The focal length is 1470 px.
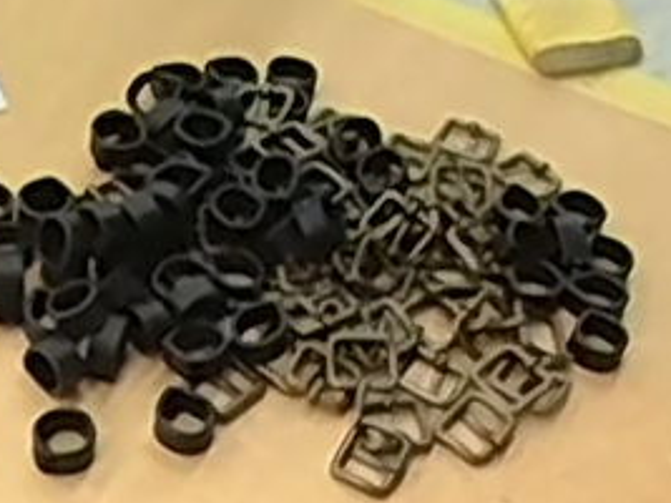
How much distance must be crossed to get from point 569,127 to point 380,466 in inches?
7.36

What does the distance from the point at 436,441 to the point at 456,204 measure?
10.1 centimetres

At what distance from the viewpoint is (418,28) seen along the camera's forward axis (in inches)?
23.30

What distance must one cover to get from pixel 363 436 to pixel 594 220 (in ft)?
0.415

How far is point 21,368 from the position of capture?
0.433 meters

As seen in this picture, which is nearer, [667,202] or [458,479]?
[458,479]

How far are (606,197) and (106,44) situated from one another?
0.651 ft

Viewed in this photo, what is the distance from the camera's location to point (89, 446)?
1.363ft

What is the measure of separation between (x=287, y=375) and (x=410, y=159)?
11.2cm

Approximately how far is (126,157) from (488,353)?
0.138m

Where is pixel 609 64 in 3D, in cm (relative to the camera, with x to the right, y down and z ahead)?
(10.5, -7.1, 58.3)

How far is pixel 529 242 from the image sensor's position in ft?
1.632

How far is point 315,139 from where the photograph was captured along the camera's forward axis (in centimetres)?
51.7

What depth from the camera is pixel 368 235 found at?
0.488m

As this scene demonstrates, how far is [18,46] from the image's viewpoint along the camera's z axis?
21.83 inches

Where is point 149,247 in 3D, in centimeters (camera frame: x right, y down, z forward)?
(-5.8, -0.1, 45.5)

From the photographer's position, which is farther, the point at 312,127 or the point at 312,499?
the point at 312,127

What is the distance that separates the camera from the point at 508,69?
58.3 centimetres

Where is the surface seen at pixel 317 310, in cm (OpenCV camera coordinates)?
(-0.6, 1.9, 46.2)

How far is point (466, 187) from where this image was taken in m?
0.520
